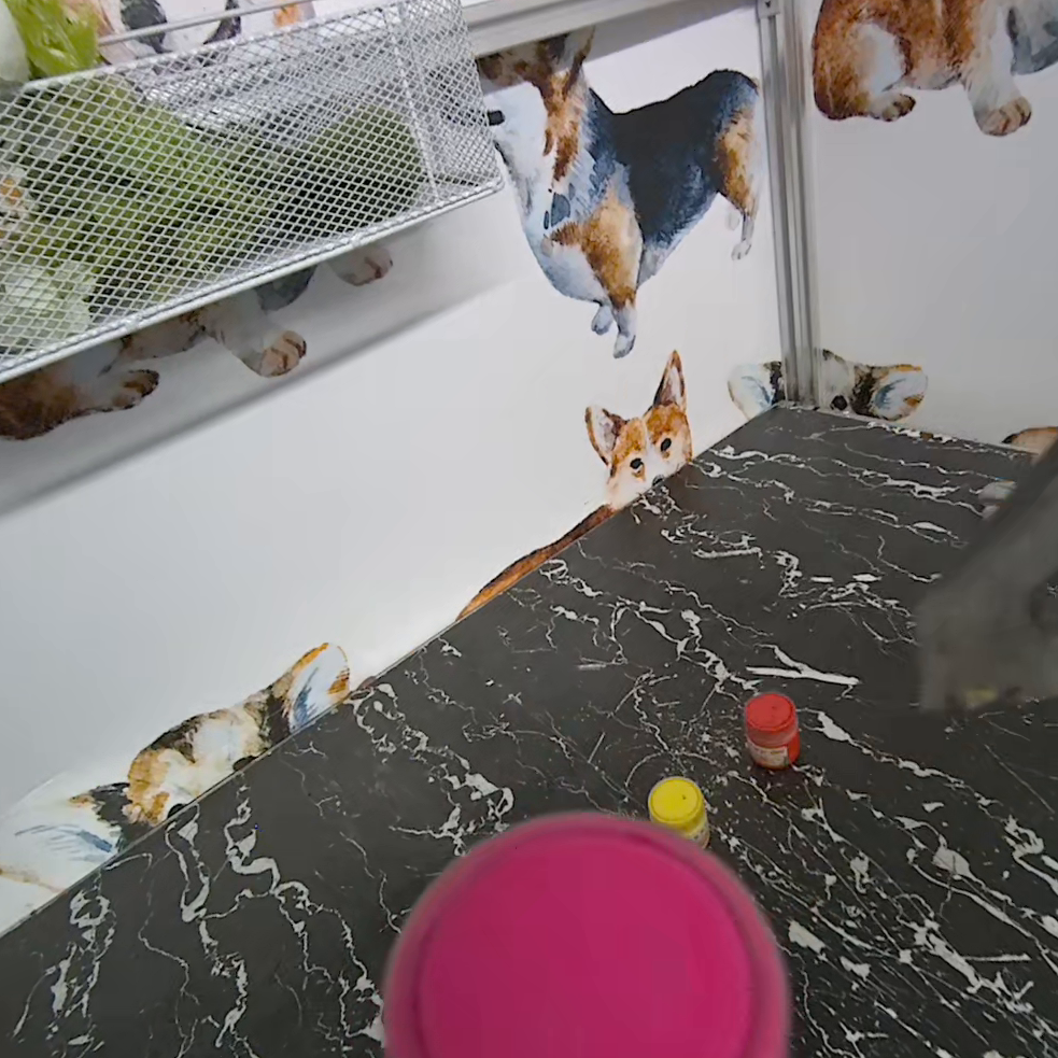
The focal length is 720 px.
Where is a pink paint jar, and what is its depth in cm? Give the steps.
Location: (584, 971)
Edges: (386, 1032), (787, 1032)
Span in the image = 787 - 386 = 401 px
True span ≈ 3.5 cm
Depth = focal length · true span / span in the image = 720 · 3.5 / 401 = 6.3 cm
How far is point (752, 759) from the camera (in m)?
0.478
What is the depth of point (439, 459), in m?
0.676
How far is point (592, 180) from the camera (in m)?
0.696
